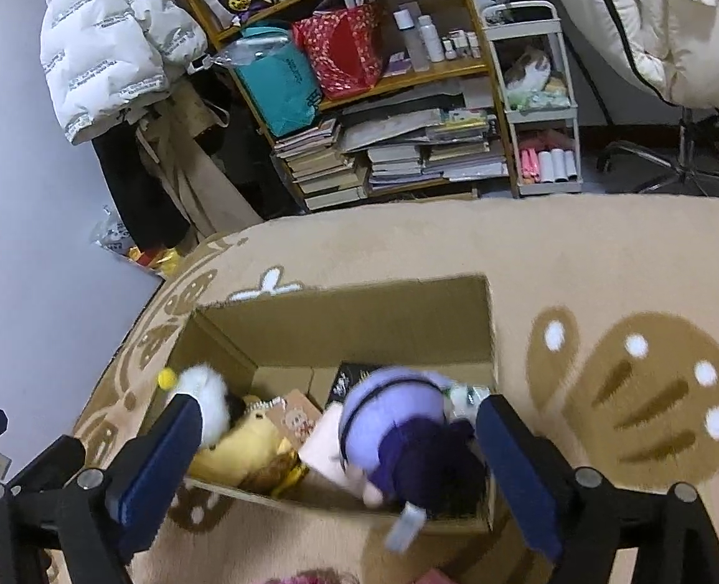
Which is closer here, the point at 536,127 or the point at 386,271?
the point at 386,271

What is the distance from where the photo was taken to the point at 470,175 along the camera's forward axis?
1.052m

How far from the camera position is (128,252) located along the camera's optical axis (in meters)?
1.112

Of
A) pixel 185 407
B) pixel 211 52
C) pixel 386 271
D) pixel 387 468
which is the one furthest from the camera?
pixel 211 52

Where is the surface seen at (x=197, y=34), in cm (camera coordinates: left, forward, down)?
(42.4, 79.6, -69.7)

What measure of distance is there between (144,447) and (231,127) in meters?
1.257

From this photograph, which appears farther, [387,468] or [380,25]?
[380,25]

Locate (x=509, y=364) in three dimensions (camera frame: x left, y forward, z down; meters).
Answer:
(-0.125, 0.300, 0.060)

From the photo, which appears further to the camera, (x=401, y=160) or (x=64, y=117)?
(x=401, y=160)

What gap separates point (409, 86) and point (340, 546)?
1.056 meters

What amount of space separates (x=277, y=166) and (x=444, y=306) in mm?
1046

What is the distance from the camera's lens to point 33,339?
903 mm

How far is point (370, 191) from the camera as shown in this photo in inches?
45.48

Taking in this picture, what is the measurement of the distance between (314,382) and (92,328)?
115.9 centimetres

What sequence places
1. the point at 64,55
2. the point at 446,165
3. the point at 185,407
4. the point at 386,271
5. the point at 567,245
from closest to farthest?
the point at 185,407, the point at 567,245, the point at 386,271, the point at 64,55, the point at 446,165

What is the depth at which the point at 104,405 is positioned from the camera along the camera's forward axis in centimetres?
46.3

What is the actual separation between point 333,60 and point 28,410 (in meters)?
1.428

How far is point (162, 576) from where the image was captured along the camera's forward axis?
10.04 inches

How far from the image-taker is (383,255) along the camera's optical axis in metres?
0.460

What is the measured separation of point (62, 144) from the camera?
3.078ft

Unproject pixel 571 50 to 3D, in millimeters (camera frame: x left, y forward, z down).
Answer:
(-660, 874, -736)

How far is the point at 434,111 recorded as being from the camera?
99.5cm
